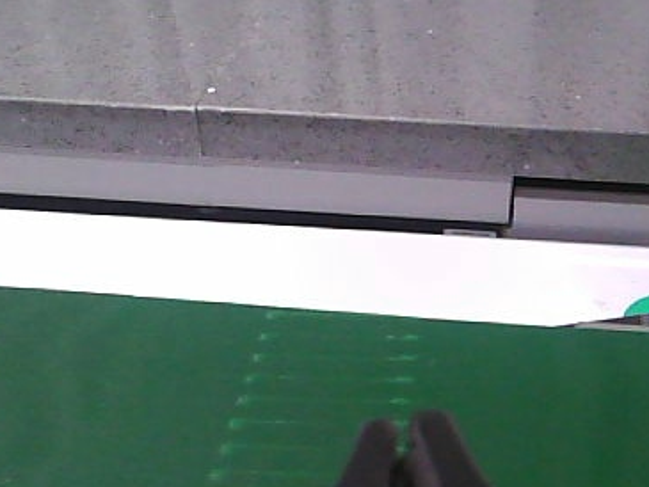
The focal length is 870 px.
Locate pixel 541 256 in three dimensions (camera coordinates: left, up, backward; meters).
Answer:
(-0.152, -0.009, -0.605)

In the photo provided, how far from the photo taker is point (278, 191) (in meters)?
0.64

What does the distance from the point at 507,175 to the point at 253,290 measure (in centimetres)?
18.9

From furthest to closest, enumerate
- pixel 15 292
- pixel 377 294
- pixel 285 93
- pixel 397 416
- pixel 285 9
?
pixel 285 9 → pixel 285 93 → pixel 377 294 → pixel 15 292 → pixel 397 416

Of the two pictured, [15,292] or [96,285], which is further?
[96,285]

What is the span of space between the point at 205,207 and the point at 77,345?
229mm

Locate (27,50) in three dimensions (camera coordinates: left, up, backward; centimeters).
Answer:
(22.0, 14.4, -68.0)

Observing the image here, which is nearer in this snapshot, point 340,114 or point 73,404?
point 73,404

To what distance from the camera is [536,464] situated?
14.54 inches

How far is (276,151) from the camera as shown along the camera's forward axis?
607 millimetres

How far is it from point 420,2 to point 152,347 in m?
0.44

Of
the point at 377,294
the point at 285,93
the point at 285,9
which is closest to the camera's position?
the point at 377,294

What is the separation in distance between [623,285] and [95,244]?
365 mm

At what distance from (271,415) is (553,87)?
1.119 feet

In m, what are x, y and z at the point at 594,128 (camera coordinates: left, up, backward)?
(-0.177, 0.075, -0.562)

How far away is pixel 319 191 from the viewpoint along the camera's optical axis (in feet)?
2.09

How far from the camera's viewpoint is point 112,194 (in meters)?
0.66

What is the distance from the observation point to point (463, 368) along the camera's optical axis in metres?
0.42

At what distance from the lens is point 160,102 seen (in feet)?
1.99

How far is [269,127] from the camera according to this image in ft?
1.96

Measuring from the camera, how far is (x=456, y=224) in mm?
639

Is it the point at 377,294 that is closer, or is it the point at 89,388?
the point at 89,388

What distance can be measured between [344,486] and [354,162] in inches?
20.31
